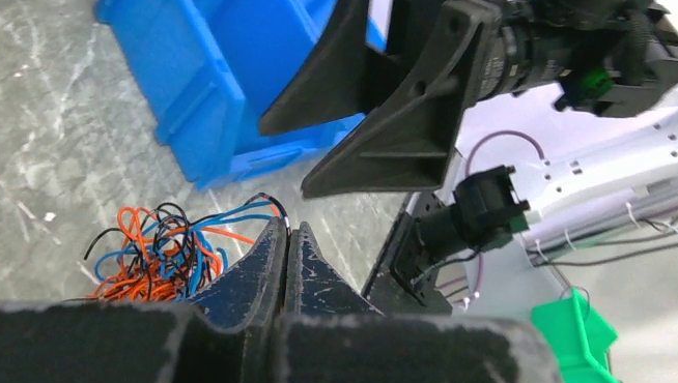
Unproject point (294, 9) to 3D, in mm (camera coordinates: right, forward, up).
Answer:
(-45, 445, 185)

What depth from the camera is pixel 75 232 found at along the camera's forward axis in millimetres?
312

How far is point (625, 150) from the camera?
19.23 inches

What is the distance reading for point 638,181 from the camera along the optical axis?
19.22 inches

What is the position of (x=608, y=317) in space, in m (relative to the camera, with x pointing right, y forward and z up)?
(0.641, 1.113, -0.300)

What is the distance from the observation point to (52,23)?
370mm

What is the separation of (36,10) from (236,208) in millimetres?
247

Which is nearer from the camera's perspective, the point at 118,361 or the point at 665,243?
the point at 118,361

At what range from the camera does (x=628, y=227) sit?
785 millimetres

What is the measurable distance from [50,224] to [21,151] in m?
0.059

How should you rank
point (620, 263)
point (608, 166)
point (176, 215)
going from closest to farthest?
point (176, 215) → point (608, 166) → point (620, 263)

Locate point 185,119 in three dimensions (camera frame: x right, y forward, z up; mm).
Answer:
(-128, 363, 60)

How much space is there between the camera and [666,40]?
31.6 cm

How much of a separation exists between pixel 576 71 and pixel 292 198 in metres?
0.292

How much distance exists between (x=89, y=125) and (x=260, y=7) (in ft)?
0.719

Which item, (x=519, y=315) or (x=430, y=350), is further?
(x=519, y=315)

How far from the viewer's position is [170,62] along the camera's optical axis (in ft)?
1.206

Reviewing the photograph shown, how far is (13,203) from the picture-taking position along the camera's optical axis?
0.291 meters

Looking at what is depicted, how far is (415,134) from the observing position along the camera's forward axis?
0.793ft

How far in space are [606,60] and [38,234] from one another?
0.395 meters

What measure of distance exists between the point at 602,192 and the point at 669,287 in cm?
72.9

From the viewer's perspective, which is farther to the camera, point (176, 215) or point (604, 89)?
point (176, 215)

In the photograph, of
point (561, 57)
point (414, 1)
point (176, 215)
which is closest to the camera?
point (414, 1)
